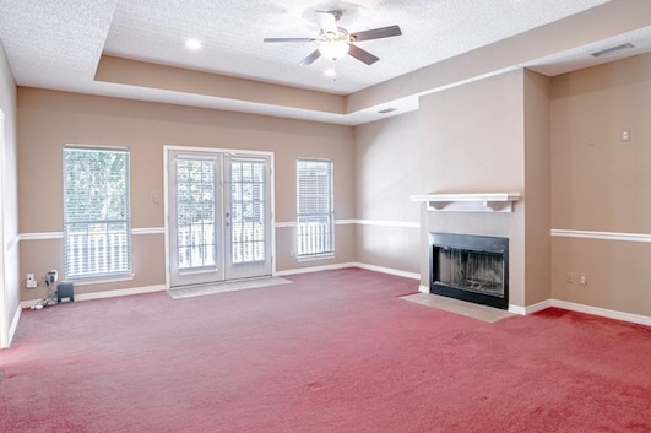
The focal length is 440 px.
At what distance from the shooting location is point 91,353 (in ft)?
12.7

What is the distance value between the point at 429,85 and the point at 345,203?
3.15 m

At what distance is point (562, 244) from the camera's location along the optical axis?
201 inches

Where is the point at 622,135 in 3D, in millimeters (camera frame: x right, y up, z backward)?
(3145, 859, -4554)

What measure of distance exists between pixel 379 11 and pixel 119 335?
158 inches

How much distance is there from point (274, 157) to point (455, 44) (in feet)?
11.6

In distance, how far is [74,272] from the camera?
232 inches

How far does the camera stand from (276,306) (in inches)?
214

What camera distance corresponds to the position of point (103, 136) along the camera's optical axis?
601cm

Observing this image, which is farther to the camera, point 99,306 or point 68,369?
point 99,306

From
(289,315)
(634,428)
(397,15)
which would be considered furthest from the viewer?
(289,315)

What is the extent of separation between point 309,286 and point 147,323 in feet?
8.07

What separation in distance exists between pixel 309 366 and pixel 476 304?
2.69 metres

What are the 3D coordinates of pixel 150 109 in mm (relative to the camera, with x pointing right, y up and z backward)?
(-2525, 1540, -6333)

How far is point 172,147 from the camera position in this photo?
6.48 m

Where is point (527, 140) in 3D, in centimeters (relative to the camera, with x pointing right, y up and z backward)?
(228, 86, -486)

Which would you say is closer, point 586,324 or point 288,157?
point 586,324

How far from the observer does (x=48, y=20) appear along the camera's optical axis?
3.55m

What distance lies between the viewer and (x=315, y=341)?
408 cm

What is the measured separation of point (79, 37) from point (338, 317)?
3.73m

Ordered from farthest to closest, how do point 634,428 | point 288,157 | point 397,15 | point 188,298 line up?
1. point 288,157
2. point 188,298
3. point 397,15
4. point 634,428

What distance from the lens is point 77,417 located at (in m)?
2.76

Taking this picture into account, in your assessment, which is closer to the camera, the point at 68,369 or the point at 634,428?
the point at 634,428
